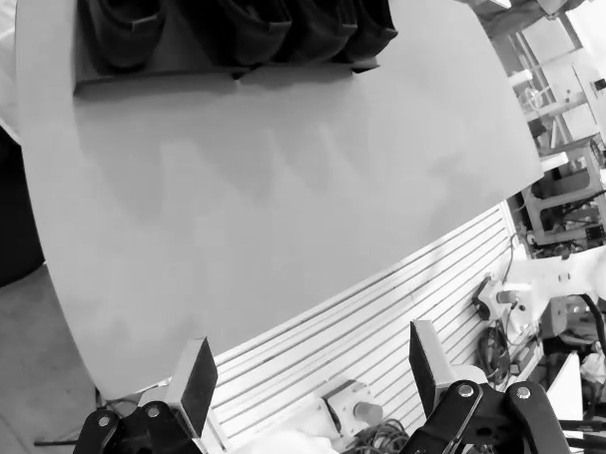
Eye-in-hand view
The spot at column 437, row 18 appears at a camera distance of 79.1 cm.
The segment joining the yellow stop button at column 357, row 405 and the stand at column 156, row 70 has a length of 58.9 cm.
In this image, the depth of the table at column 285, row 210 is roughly 48.4 cm.
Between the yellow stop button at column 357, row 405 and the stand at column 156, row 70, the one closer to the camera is the stand.
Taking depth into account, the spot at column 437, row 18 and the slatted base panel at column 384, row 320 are 76.4 cm apart.
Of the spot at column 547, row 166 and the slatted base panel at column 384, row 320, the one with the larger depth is the spot at column 547, row 166.
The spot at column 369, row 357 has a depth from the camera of 67.3 cm.
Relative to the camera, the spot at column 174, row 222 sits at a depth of 40.9 cm.
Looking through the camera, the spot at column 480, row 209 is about 71.2 cm away.
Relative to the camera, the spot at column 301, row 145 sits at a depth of 51.4 cm.
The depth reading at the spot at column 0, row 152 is 67.6 cm.
